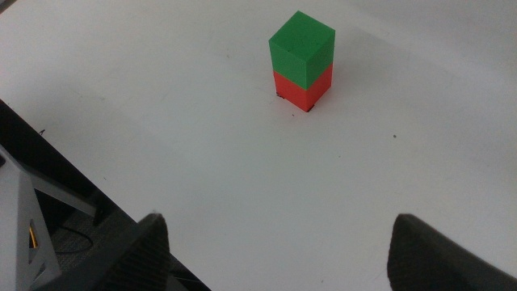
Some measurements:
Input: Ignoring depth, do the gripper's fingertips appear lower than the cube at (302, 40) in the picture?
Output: yes
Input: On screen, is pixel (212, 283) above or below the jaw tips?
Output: below
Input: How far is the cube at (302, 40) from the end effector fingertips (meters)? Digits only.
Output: 0.297
